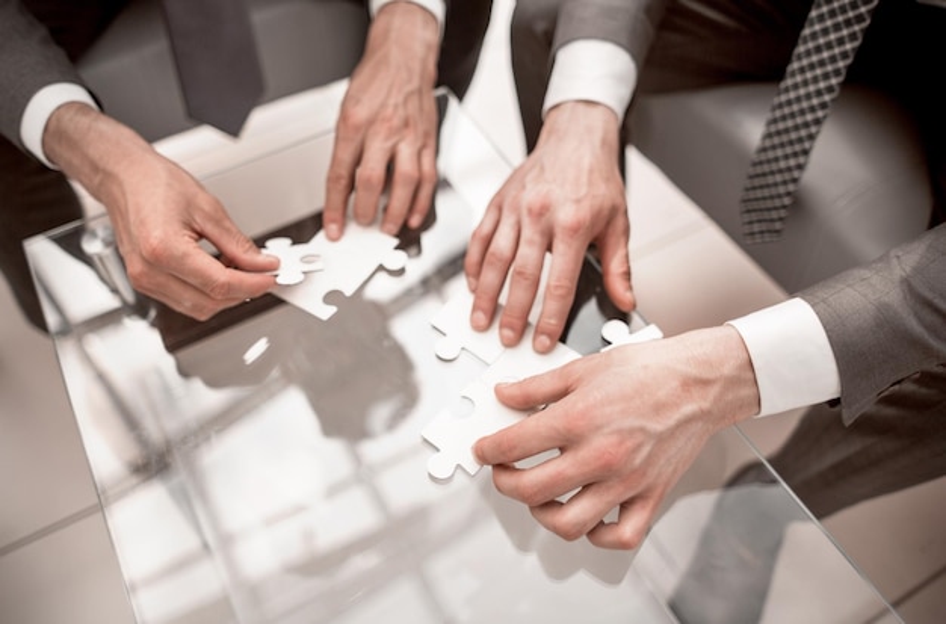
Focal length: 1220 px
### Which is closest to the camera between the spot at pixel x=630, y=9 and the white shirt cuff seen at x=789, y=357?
Pretty sure it's the white shirt cuff seen at x=789, y=357.

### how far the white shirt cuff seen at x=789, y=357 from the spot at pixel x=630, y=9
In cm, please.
Straight line: 31.3 cm.

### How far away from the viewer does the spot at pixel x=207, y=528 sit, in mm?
764 mm.

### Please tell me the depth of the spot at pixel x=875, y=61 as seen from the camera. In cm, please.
Roughly 94.2 cm from the viewpoint.

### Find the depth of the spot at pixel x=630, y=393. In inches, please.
27.8 in, roughly.

